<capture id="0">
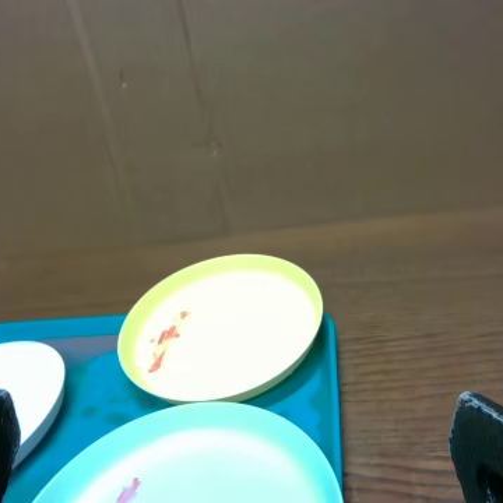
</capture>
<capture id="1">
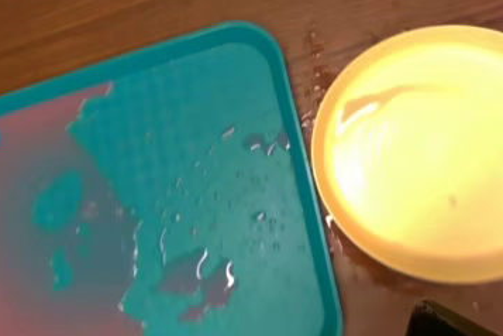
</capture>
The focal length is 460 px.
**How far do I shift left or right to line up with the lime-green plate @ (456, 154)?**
Probably 8.0 inches to the right.

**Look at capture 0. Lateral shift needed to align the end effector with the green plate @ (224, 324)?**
Close to 0.4 inches to the left.

